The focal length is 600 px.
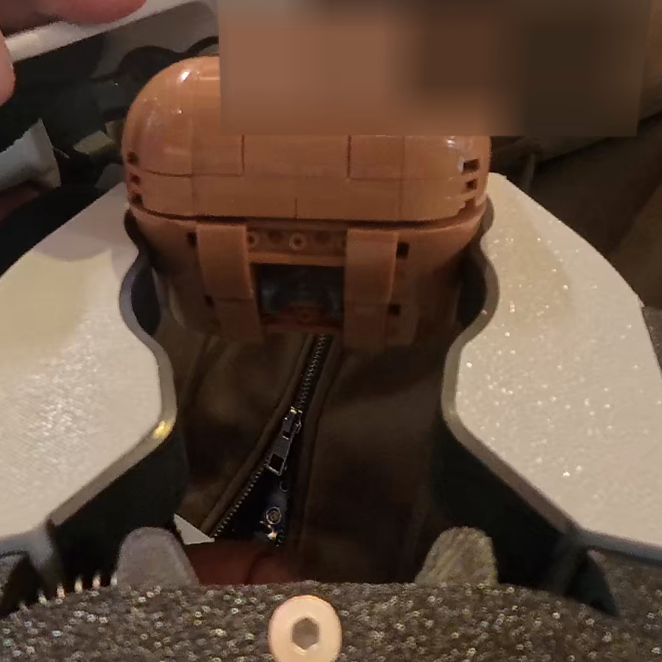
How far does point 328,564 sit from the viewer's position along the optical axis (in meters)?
0.32

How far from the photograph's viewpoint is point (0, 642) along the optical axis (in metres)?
0.05

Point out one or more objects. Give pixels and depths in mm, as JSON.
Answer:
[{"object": "brown lego build", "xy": [304, 206], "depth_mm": 95}]

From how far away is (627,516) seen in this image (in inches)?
2.68

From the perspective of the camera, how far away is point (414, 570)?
0.987ft

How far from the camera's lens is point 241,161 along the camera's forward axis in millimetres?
91

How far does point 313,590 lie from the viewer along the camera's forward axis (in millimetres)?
58
